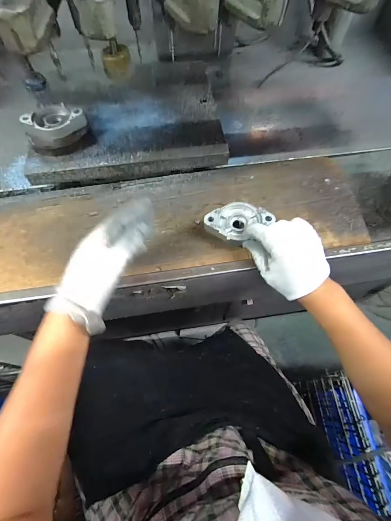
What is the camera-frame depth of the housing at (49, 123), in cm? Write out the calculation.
Opposite edges: (20, 122), (88, 122)
Real size across the view ≈ 11.9 cm
Size in pixels = 88 − 20 = 68 px
Focal length ≈ 270 px
Depth = focal length × real size / size in pixels = 270 × 11.9 / 68 = 47.2 cm
